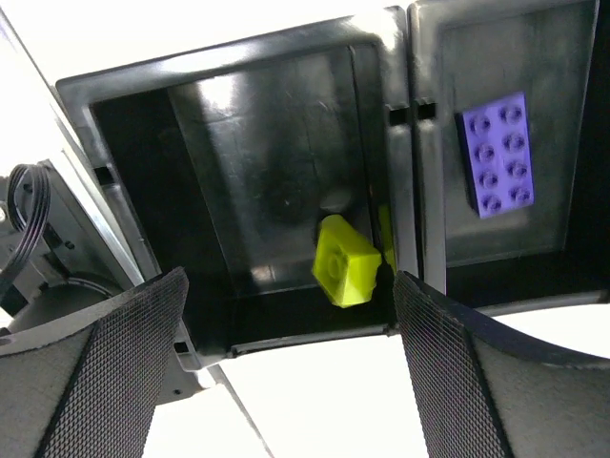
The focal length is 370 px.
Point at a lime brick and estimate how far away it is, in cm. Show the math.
Position in the image: (347, 260)
Endpoints: (340, 306), (352, 227)
Span in the image = sqrt((352 - 340)^2 + (306 - 227)^2) = 80 px
Actual span ≈ 4.7 cm
Distance = focal length * actual span / span in the image = 370 * 4.7 / 80 = 21.7 cm
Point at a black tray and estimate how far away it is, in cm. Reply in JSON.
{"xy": [400, 114], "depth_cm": 12.9}
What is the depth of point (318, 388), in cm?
30.2
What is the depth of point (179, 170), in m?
0.197
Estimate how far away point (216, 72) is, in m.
0.126
